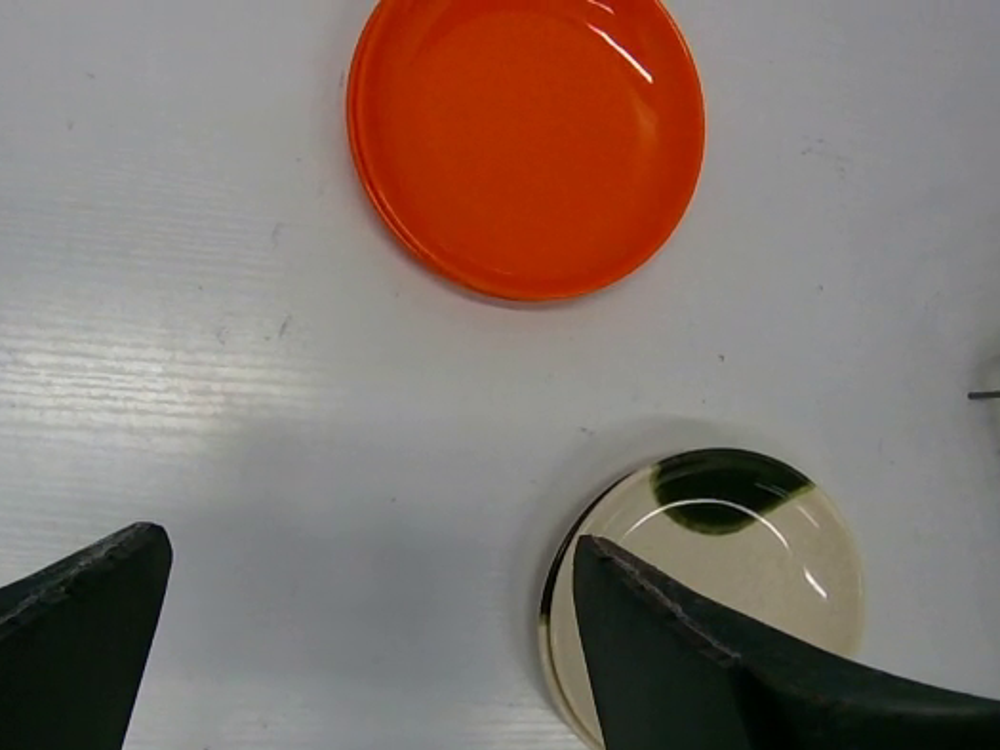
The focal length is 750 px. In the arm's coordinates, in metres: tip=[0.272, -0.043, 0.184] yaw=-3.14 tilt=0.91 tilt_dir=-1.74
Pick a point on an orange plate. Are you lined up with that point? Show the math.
Orange plate: at (530, 132)
Going straight down, the gripper lands at: (299, 504)
Offset right in the picture ~ 0.098 m
Offset up in the picture ~ 0.164 m
Picture right, in the arm's axes = (cos(yaw), sin(yaw)) = (cos(-3.14), sin(-3.14)) = (-1.000, -0.002)
Picture up, in the arm's axes = (-sin(yaw), cos(yaw)) = (0.002, -1.000)
Move = offset right * picture right + offset up * picture up = 0.098 * (-1.000, -0.002) + 0.164 * (0.002, -1.000) = (-0.098, -0.164) m
Target = tip + move = (0.272, -0.043) + (-0.098, -0.164) = (0.174, -0.207) m
Length of the move = sqrt((-0.098)**2 + (-0.164)**2) = 0.191 m
Lined up (within 0.02 m)? 0.191 >= 0.02, so no
